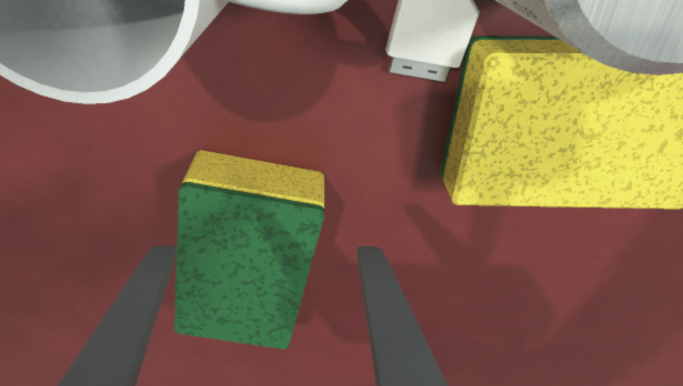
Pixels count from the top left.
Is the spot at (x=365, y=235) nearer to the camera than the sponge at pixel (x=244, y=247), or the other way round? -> The sponge at pixel (x=244, y=247)
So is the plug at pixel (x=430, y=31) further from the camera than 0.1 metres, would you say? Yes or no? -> Yes
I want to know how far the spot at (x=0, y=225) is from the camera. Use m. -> 0.256 metres
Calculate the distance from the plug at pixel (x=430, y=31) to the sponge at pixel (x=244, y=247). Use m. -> 0.133 metres
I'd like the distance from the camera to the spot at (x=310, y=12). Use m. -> 0.121 metres
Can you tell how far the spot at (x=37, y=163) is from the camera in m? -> 0.235 metres
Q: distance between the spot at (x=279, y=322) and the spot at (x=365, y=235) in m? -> 0.073 metres
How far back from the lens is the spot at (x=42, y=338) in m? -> 0.315 metres
